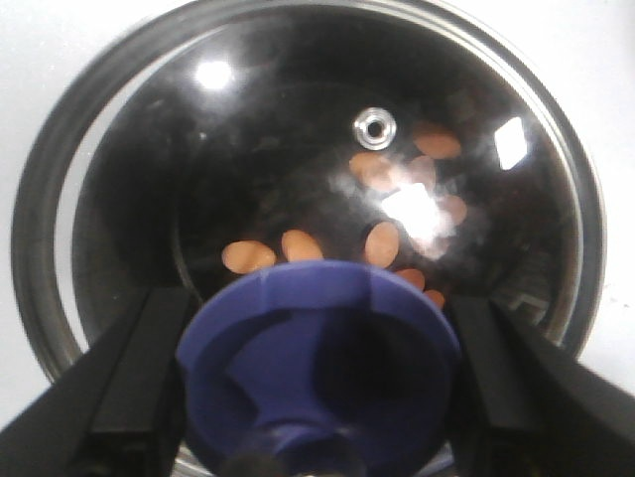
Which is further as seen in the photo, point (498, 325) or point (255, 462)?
point (498, 325)

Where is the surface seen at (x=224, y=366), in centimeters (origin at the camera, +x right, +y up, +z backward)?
(-1.7, -2.8, -9.1)

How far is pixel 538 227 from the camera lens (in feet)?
0.679

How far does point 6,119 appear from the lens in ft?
0.813

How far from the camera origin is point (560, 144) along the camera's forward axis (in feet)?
0.644

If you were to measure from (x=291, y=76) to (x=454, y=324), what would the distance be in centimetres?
14.7

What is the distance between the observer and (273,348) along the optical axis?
0.301 ft

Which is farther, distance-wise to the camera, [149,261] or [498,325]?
[149,261]

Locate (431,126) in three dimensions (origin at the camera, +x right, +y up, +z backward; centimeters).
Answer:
(5.3, 4.3, -23.1)

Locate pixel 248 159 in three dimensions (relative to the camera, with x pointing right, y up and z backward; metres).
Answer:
(-0.034, 0.028, -0.237)

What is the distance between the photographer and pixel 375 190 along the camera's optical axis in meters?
0.249

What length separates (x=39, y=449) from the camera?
6.5 centimetres

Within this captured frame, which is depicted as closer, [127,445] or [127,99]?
[127,445]

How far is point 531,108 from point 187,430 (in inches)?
6.81

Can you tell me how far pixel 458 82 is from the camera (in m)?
0.204

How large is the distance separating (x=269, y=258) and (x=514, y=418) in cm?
18.4

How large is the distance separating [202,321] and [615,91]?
252mm

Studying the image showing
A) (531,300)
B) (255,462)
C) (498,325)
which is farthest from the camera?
(531,300)

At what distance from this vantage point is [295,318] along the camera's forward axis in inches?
3.57

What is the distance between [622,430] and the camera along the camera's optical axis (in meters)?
0.066

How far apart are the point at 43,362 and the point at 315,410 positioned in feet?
0.424

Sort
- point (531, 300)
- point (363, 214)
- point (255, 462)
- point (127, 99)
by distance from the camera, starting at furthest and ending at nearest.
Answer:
1. point (363, 214)
2. point (531, 300)
3. point (127, 99)
4. point (255, 462)

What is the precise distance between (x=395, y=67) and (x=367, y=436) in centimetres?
15.8
